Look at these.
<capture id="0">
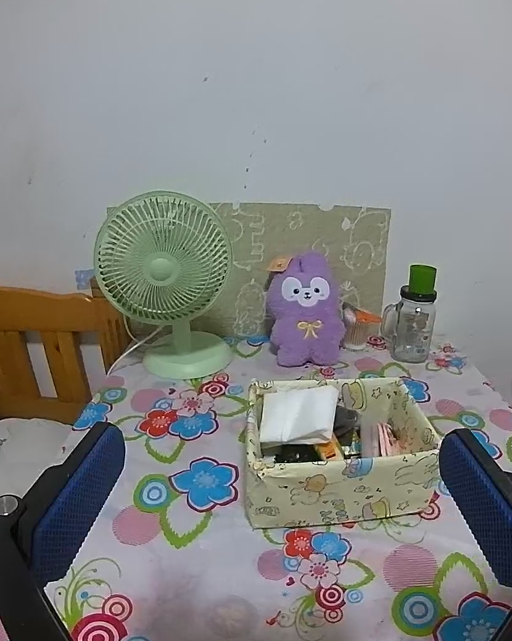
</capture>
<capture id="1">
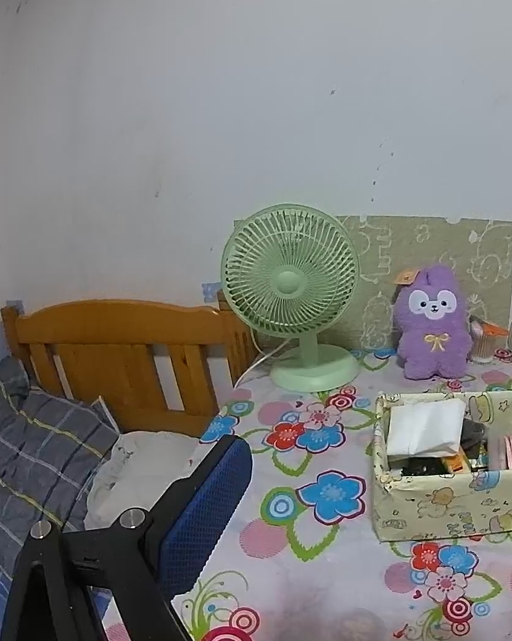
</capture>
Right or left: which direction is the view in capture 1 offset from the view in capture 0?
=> left
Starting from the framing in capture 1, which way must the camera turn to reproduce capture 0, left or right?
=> right
